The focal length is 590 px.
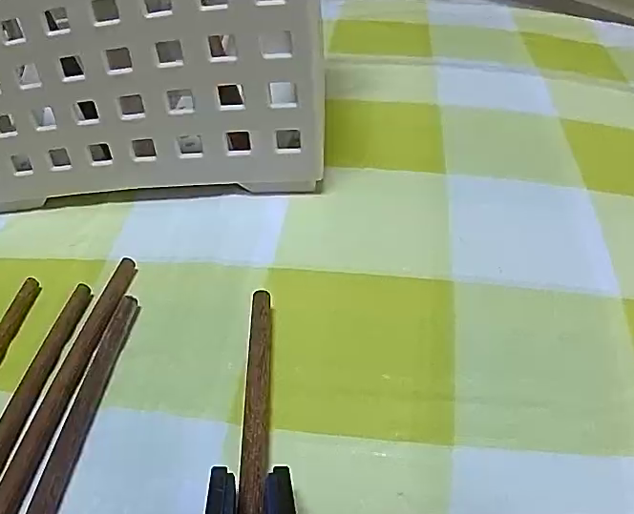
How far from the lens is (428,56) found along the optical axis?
0.307 metres

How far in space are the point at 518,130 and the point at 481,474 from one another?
0.167 meters

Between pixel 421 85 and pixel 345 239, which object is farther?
pixel 421 85

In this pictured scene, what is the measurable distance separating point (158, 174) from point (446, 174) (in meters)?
0.107

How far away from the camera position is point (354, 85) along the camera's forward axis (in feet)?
0.929

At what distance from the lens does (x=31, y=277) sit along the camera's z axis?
19.1 cm

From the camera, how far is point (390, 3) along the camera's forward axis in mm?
382

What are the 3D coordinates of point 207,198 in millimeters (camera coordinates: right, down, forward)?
(-40, -22, 217)

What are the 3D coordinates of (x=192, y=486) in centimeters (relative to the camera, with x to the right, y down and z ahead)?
(-2.9, 5.5, 13.1)

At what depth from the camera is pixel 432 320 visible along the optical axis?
168mm

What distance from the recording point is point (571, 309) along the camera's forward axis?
0.169 meters

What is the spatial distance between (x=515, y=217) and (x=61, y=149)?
6.53 inches

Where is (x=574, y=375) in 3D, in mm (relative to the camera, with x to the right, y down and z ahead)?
(73, 31, 152)

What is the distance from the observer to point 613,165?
22.9 centimetres

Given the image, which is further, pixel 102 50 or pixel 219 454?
pixel 102 50

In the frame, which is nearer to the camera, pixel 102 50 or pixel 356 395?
pixel 356 395

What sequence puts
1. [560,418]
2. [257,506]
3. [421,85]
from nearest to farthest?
[257,506], [560,418], [421,85]

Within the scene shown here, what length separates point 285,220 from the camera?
0.205 m

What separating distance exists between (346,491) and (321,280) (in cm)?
7.0

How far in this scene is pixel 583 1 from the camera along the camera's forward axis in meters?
0.430

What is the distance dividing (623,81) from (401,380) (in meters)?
0.247

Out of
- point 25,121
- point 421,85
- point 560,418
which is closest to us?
point 560,418

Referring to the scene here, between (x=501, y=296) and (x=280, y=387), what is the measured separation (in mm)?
74
